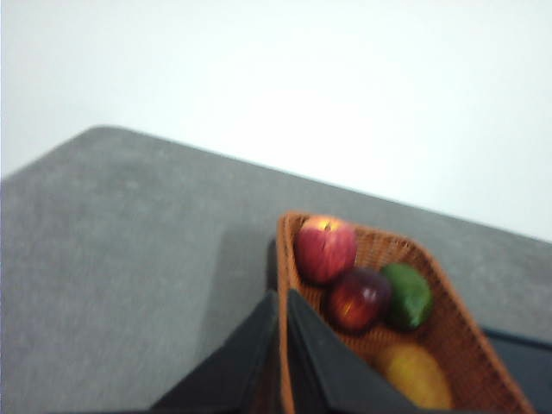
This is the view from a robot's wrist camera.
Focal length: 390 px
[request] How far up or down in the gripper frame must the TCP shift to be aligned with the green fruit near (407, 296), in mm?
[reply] 152 mm down
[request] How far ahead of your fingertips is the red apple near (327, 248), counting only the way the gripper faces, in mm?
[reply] approx. 267 mm
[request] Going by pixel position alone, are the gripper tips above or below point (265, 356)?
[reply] above
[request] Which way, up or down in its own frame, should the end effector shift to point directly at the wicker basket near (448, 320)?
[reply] down
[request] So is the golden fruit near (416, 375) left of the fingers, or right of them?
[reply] right
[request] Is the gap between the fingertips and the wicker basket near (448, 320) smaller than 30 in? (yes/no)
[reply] yes
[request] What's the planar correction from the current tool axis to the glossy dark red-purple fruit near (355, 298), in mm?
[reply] 68 mm right, 139 mm down
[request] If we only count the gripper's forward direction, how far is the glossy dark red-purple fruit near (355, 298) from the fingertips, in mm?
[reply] approx. 210 mm
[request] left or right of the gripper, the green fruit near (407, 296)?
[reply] right
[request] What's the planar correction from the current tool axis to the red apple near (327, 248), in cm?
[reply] 4.6 cm right, 11.5 cm down
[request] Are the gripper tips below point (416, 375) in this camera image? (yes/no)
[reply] no
